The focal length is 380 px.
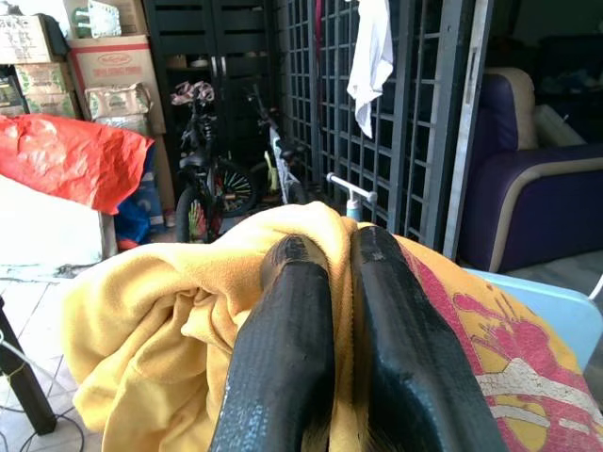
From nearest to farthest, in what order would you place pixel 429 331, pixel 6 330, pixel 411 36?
1. pixel 429 331
2. pixel 6 330
3. pixel 411 36

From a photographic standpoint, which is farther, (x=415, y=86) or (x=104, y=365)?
(x=415, y=86)

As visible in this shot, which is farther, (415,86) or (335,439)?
(415,86)

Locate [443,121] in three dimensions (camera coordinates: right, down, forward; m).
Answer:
(0.479, -0.349, 1.292)

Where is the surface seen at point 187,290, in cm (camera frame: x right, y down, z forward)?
(-3.3, 1.9, 10.8)

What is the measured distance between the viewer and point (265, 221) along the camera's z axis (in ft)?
0.367

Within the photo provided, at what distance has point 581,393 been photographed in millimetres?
144

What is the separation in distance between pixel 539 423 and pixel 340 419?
0.085 m

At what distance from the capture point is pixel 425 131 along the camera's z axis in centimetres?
137.2

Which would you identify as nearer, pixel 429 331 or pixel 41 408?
pixel 429 331

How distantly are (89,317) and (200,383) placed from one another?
0.129 feet

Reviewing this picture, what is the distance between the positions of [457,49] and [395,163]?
0.437 meters

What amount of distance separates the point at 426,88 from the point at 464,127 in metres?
0.191

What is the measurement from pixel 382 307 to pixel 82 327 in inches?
3.78

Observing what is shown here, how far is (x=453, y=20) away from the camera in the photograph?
1182 mm

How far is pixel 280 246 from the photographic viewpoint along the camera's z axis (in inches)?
3.39

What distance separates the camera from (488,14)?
3.891 ft

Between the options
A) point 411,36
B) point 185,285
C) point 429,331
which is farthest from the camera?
point 411,36

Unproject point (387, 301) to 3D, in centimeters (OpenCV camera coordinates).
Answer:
(1.5, 1.4, 6.7)

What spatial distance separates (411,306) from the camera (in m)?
0.066

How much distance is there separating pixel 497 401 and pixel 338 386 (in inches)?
2.93

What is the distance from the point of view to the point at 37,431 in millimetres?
1078

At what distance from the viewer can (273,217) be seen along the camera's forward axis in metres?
0.112
